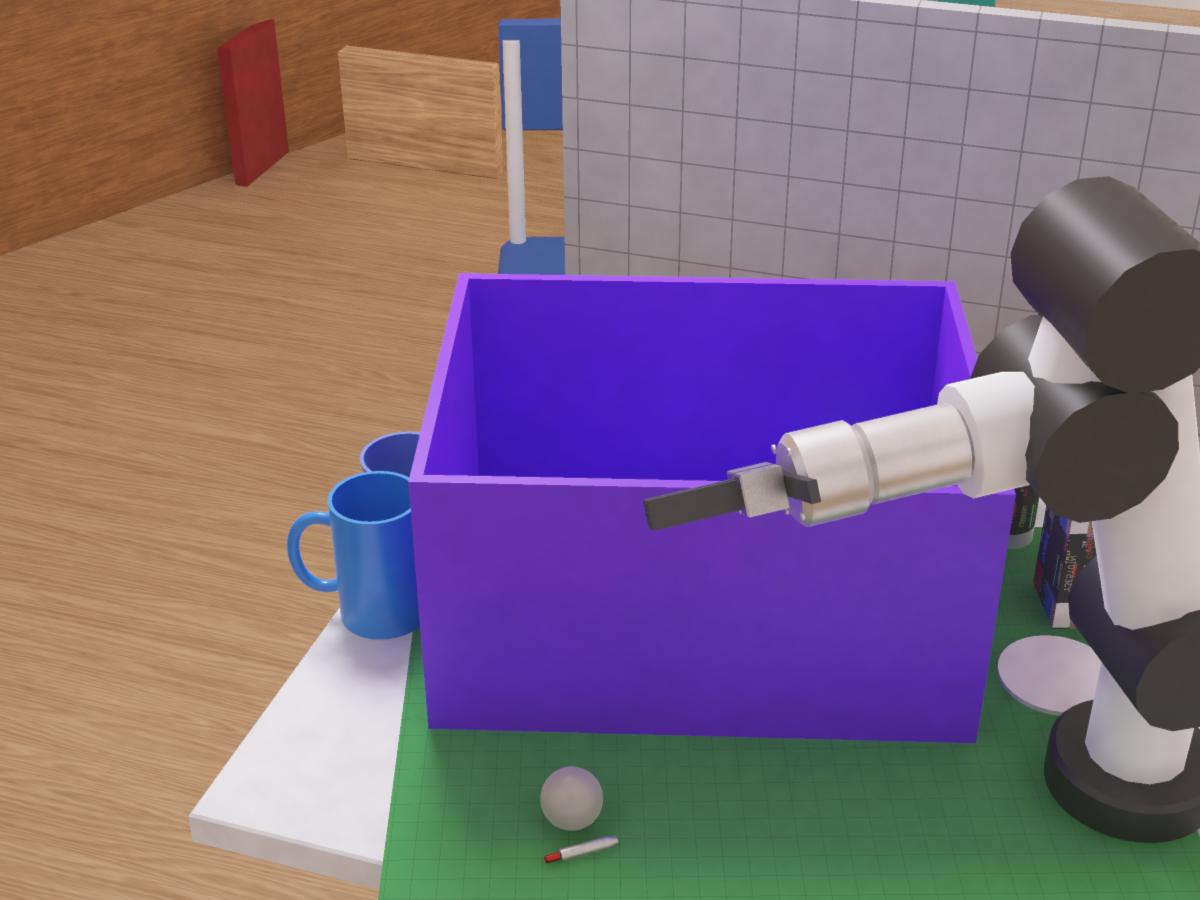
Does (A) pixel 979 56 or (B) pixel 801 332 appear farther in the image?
(A) pixel 979 56

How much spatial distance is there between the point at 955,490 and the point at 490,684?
359 mm

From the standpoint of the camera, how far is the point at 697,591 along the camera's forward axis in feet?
3.821

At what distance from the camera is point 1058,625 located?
52.58 inches

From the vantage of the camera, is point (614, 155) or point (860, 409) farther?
point (614, 155)

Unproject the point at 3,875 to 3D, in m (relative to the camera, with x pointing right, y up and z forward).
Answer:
(-0.825, -0.588, 2.340)

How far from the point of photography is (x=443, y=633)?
3.920 feet

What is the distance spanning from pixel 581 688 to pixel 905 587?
0.798ft

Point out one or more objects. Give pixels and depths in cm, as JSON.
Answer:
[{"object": "coaster", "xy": [1049, 672], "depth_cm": 128.9}, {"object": "plug", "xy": [582, 849], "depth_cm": 113.5}]

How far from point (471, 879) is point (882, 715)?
318mm

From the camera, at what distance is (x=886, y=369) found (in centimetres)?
139.7

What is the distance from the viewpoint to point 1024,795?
1186mm

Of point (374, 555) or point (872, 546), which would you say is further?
point (374, 555)

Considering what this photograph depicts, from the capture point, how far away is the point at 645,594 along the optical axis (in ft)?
3.832

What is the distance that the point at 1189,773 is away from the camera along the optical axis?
1.154 metres

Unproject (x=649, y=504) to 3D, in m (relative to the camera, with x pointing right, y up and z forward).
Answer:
(0.028, -0.031, 0.962)

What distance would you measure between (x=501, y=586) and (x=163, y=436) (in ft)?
7.376

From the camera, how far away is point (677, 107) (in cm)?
168.8
